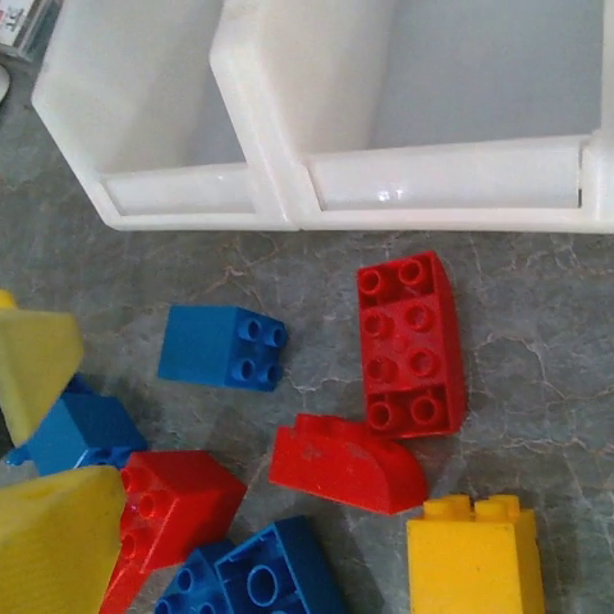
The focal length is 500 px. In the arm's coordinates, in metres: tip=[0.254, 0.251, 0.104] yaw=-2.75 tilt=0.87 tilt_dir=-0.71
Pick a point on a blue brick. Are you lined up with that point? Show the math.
Blue brick: at (276, 572)
Where the gripper would land if it went straight down: (501, 474)
Offset right in the picture ≈ -0.075 m
Offset up in the picture ≈ -0.033 m
Picture right, in the arm's axes = (cos(yaw), sin(yaw)) = (cos(-2.75), sin(-2.75)) = (-0.924, -0.382)
Picture up, in the arm's axes = (-sin(yaw), cos(yaw)) = (0.382, -0.924)
Move = offset right × picture right + offset up × picture up = -0.075 × (-0.924, -0.382) + (-0.033) × (0.382, -0.924) = (0.057, 0.059) m
Goal = tip + move = (0.254, 0.251) + (0.057, 0.059) = (0.311, 0.310) m
Length of the move = √(0.057² + 0.059²) = 0.082 m
Lined up (within 0.02 m)? 0.082 ≥ 0.02, so no
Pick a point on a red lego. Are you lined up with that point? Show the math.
Red lego: at (328, 457)
Where the gripper would land if it went straight down: (501, 474)
Offset right in the picture ≈ -0.048 m
Offset up in the picture ≈ 0.006 m
Picture right, in the arm's axes = (cos(yaw), sin(yaw)) = (cos(-2.75), sin(-2.75)) = (-0.924, -0.382)
Picture up, in the arm's axes = (-sin(yaw), cos(yaw)) = (0.382, -0.924)
Move = offset right × picture right + offset up × picture up = -0.048 × (-0.924, -0.382) + 0.006 × (0.382, -0.924) = (0.047, 0.013) m
Goal = tip + move = (0.254, 0.251) + (0.047, 0.013) = (0.301, 0.264) m
Length of the move = √(0.047² + 0.013²) = 0.049 m
Lined up (within 0.02 m)? 0.049 ≥ 0.02, so no
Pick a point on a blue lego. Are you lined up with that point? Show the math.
Blue lego: at (218, 346)
Where the gripper would land if it went straight down: (501, 474)
Offset right in the picture ≈ -0.099 m
Offset up in the picture ≈ 0.048 m
Picture right, in the arm's axes = (cos(yaw), sin(yaw)) = (cos(-2.75), sin(-2.75)) = (-0.924, -0.382)
Picture up, in the arm's axes = (-sin(yaw), cos(yaw)) = (0.382, -0.924)
Move = offset right × picture right + offset up × picture up = -0.099 × (-0.924, -0.382) + 0.048 × (0.382, -0.924) = (0.110, -0.007) m
Goal = tip + move = (0.254, 0.251) + (0.110, -0.007) = (0.364, 0.244) m
Length of the move = √(0.110² + (-0.007)²) = 0.110 m
Lined up (within 0.02 m)? 0.110 ≥ 0.02, so no
